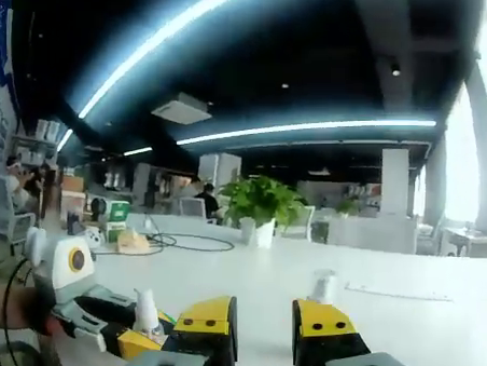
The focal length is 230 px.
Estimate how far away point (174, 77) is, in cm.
289.5
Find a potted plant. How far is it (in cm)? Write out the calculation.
Location: (261, 206)
Edge pixels: (232, 181), (278, 224)
Size in pixels = sqrt((278 - 232)**2 + (224 - 181)**2) = 63 px
True size ~ 27.4 cm
Distance from the camera = focal length * true size / size in pixels = 230 * 27.4 / 63 = 100.0 cm
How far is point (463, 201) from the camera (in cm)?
225.6
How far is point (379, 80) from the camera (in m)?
2.583
